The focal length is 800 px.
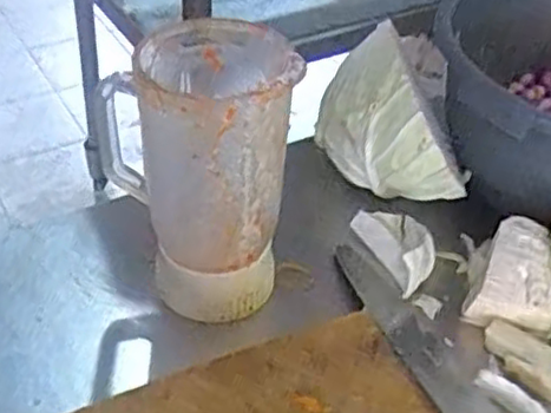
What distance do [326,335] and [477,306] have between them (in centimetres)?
13.1

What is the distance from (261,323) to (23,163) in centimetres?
166.7

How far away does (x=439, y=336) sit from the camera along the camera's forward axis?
0.662m

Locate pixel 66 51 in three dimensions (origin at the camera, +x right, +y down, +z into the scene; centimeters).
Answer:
(-69.1, -51.3, 259.2)

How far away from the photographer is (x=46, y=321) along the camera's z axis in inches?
26.02

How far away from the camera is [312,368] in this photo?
612 mm

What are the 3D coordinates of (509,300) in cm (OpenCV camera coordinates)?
(19.0, 7.6, 65.8)

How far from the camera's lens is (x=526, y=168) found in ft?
2.267

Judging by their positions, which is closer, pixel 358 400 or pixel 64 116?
pixel 358 400

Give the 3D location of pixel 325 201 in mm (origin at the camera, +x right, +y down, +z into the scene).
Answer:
(48, -5, 776)

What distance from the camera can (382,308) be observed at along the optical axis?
678 millimetres

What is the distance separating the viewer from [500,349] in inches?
25.39

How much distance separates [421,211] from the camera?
0.768 meters

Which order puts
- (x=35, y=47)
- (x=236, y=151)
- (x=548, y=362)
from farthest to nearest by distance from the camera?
(x=35, y=47) → (x=548, y=362) → (x=236, y=151)

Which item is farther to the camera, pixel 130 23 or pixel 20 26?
pixel 20 26

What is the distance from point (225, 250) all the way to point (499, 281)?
0.751ft

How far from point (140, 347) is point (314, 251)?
7.46 inches

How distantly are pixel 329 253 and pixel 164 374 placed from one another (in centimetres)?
20.8

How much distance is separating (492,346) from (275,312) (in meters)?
0.176

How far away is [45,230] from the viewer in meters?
0.741

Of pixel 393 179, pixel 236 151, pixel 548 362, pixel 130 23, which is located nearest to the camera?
pixel 236 151

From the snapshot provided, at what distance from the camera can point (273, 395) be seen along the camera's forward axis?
23.14 inches

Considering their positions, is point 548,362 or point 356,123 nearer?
point 548,362
